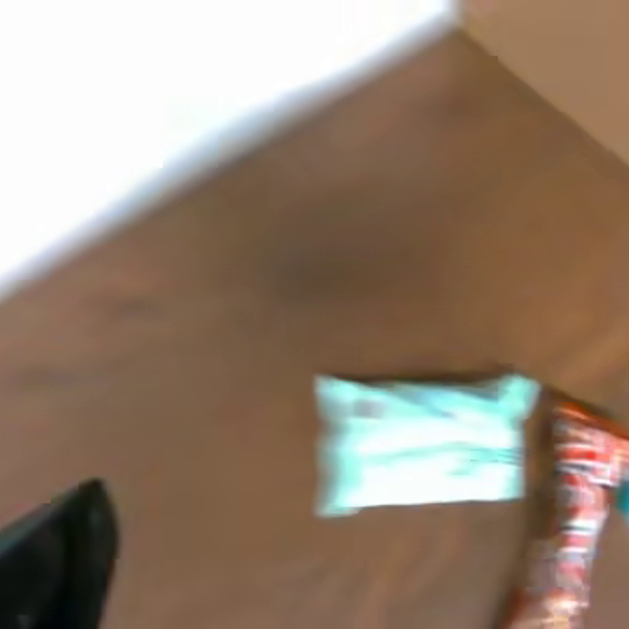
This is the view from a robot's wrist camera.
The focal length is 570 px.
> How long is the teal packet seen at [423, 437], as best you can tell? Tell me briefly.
close to 13.0 centimetres
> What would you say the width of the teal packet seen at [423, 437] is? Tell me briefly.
Somewhere near 7.5 centimetres.
